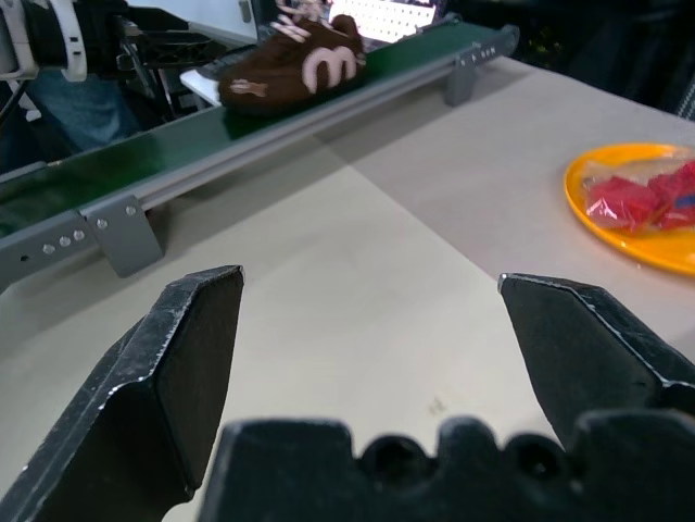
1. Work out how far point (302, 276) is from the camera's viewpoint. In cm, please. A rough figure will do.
37
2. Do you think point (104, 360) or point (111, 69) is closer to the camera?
point (104, 360)
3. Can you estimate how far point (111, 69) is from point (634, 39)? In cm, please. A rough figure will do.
93
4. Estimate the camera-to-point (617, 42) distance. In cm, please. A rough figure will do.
83
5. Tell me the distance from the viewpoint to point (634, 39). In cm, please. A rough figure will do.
82
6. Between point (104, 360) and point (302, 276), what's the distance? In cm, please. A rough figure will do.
30
